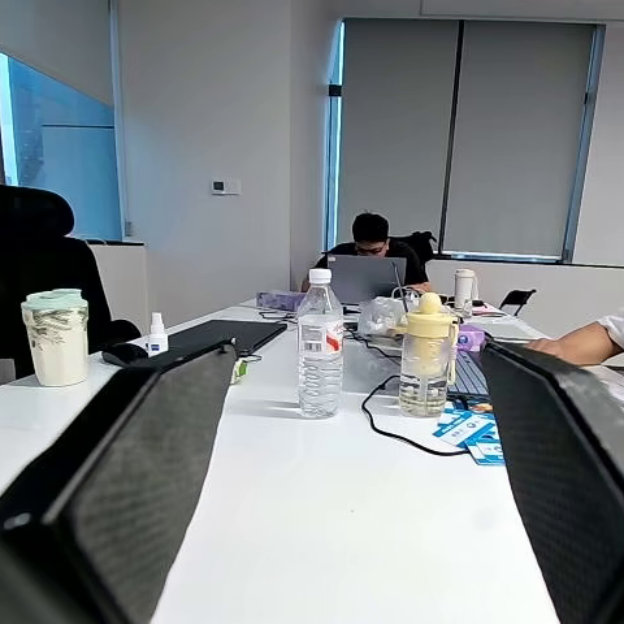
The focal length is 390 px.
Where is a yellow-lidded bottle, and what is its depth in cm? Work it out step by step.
Location: (423, 356)
Edge pixels: (402, 351), (452, 359)
Span in pixels = sqrt((452 - 402)^2 + (359 - 351)^2) = 51 px
Actual span: about 8.6 cm
Distance = focal length * actual span / span in pixels = 390 * 8.6 / 51 = 65.8 cm
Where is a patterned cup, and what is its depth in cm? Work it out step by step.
Location: (53, 336)
Edge pixels: (54, 290), (54, 386)
Span in pixels = 386 - 290 = 96 px
Actual span: about 16.7 cm
Distance = focal length * actual span / span in pixels = 390 * 16.7 / 96 = 67.8 cm
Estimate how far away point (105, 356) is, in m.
0.840
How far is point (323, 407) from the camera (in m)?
0.622
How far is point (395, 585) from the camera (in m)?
0.315
